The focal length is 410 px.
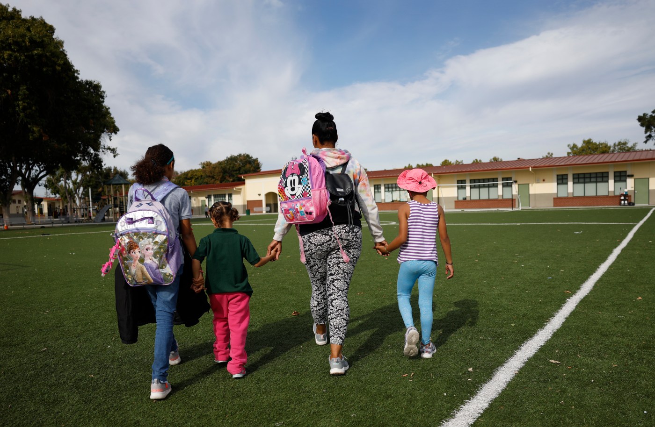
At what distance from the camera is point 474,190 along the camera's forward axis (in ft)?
143

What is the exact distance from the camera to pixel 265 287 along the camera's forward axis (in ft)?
21.6

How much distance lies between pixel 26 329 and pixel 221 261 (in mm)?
2985

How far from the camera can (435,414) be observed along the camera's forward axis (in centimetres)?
253

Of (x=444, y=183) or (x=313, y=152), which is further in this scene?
(x=444, y=183)

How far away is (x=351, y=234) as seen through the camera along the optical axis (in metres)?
3.16

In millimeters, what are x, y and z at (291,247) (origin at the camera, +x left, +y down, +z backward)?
(1069, 1000, -12156)

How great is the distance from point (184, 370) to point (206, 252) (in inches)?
41.1

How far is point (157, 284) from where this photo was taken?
111 inches

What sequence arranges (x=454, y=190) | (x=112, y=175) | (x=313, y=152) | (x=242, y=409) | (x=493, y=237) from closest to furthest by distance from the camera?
(x=242, y=409) → (x=313, y=152) → (x=493, y=237) → (x=454, y=190) → (x=112, y=175)

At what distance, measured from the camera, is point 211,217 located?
134 inches

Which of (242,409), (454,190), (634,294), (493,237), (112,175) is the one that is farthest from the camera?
(112,175)

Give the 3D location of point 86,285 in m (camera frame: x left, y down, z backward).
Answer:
(4.09, 1.23, -7.00)

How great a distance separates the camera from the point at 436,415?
2514 millimetres

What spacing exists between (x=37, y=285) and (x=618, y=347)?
27.1ft

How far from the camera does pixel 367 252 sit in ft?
34.4

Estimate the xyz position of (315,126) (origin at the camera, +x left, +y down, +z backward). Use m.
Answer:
(0.09, -0.69, -3.28)

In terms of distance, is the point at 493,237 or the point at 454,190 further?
the point at 454,190

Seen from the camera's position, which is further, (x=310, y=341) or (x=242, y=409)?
(x=310, y=341)

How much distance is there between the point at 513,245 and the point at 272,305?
7773 mm

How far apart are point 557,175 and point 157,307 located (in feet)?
144

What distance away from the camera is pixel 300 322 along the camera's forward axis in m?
4.64

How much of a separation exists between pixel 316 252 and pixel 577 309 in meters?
3.39
